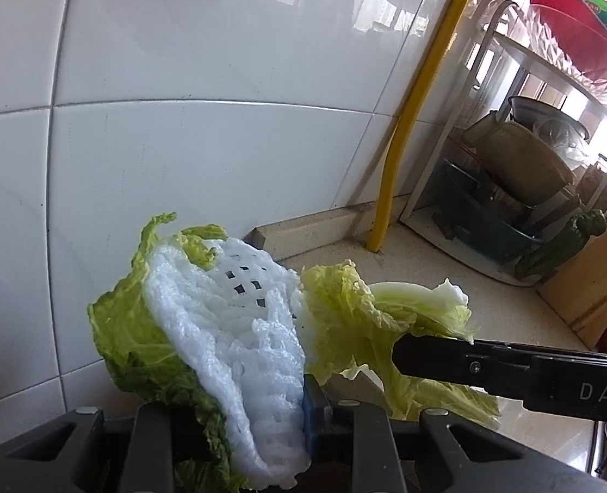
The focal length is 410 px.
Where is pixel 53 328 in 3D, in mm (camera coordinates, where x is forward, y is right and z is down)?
(257, -188, 59)

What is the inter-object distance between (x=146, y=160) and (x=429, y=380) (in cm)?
21.1

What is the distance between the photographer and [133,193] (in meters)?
0.249

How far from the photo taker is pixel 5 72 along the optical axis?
0.138 m

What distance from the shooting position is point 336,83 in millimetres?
333

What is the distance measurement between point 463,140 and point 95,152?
49.3 cm

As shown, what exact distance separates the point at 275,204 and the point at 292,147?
0.062 meters

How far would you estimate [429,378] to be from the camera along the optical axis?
0.585 feet

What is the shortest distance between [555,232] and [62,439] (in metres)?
0.748

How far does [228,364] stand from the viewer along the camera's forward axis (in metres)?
0.090

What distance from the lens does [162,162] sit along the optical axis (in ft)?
0.828

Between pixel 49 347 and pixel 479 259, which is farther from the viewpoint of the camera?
pixel 479 259

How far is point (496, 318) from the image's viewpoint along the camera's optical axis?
0.512 metres

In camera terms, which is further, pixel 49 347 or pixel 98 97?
pixel 49 347

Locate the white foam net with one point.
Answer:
(225,339)

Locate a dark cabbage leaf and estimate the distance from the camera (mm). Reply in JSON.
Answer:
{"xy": [144, 345], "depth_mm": 91}

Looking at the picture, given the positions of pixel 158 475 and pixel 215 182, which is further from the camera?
pixel 215 182

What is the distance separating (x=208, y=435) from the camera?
0.271 feet

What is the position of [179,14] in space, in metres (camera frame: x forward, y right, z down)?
(0.190, -0.065, -0.131)
